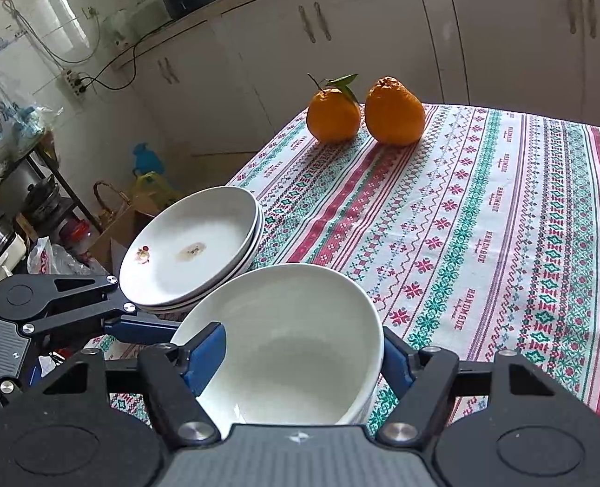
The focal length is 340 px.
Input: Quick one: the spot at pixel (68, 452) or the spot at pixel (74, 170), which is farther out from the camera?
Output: spot at pixel (74, 170)
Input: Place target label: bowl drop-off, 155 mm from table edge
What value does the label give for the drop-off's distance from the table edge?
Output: 155 mm
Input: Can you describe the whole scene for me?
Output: A table in what looks like a kitchen is covered with a cloth in red, green and white patterned stripes. On it are a white bowl between the jaws of a black gripper, a stack of white plates, and two orange fruits, one with a green leaf. Behind the table are pale cupboards, with a cluttered shelf and bags off to the left.
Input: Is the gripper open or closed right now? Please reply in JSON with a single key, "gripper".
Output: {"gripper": "open"}
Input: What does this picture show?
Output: A gripper with blue pads is positioned at a white bowl on a patterned tablecloth, with white plates and two orange fruits nearby.
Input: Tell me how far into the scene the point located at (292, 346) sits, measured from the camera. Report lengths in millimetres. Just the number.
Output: 171
